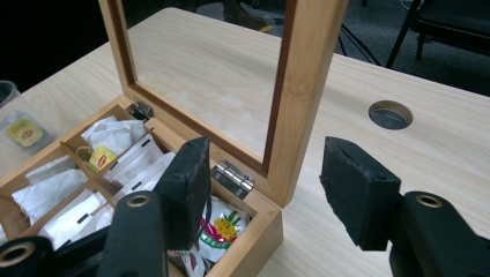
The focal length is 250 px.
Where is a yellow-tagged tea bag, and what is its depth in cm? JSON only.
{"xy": [24, 130], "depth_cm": 33.2}
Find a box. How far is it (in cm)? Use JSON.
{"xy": [177, 124], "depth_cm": 23.5}
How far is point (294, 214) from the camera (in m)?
0.253
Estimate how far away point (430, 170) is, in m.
0.260
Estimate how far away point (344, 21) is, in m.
1.585
